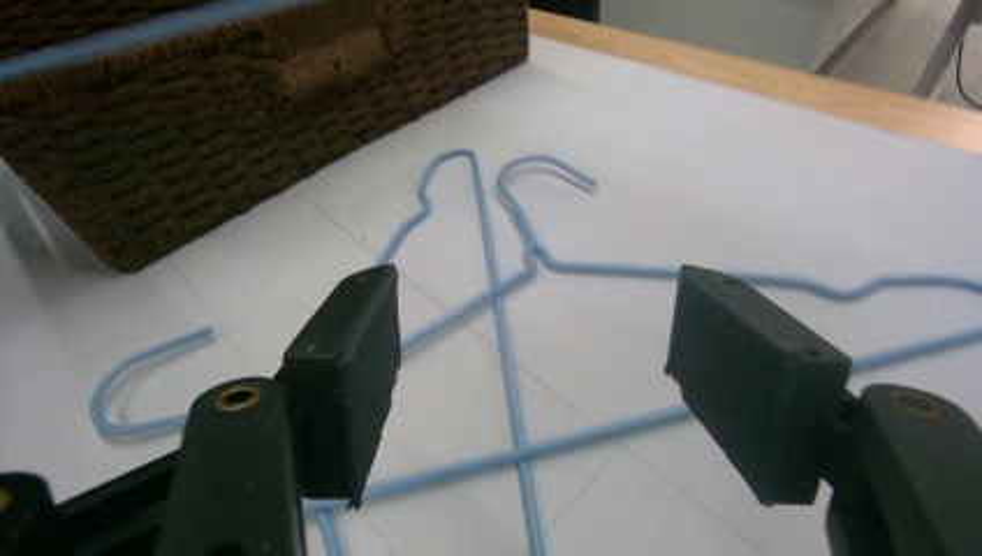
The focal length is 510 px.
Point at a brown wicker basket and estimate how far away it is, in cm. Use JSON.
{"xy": [154, 135], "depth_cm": 28.6}
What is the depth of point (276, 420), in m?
0.063
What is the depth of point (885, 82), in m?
1.515
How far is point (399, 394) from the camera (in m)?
0.236
